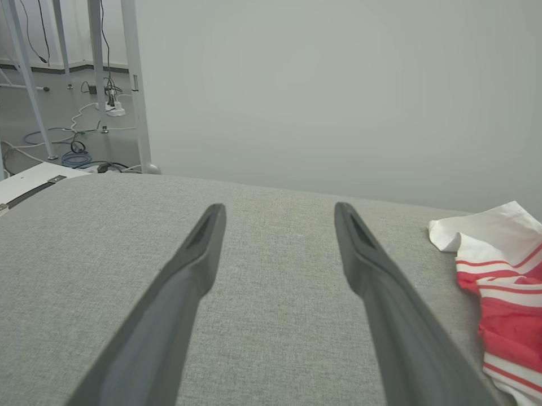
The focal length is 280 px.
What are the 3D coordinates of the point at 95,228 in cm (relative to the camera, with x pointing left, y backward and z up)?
(19.8, -30.7, -2.9)

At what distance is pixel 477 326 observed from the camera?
9.72 inches

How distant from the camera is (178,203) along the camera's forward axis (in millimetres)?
364

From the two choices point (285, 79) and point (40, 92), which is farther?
point (40, 92)

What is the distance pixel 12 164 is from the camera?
1066 millimetres

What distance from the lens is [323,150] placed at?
0.631 m

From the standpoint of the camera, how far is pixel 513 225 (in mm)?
303

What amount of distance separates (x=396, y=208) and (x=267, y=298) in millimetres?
280

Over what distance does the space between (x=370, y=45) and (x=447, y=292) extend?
0.449 m

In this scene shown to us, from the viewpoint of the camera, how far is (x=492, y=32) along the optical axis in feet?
1.559

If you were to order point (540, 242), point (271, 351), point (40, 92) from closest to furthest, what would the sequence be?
point (271, 351), point (540, 242), point (40, 92)

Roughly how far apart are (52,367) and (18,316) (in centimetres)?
6.1

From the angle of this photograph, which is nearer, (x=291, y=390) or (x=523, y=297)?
(x=291, y=390)

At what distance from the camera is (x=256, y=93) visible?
0.573m

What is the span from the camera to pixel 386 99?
55.8 cm

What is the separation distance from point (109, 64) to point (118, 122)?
105.9 centimetres

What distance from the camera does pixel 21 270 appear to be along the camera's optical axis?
0.250 m

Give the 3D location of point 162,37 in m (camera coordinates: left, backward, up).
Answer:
(0.215, -0.531, 0.330)

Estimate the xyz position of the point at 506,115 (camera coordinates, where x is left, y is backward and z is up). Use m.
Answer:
(-0.487, -0.554, 0.182)

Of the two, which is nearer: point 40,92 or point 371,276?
point 371,276

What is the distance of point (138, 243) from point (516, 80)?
0.718m

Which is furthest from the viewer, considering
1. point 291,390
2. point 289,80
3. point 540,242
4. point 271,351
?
point 289,80

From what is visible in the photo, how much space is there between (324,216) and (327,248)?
7.0 centimetres
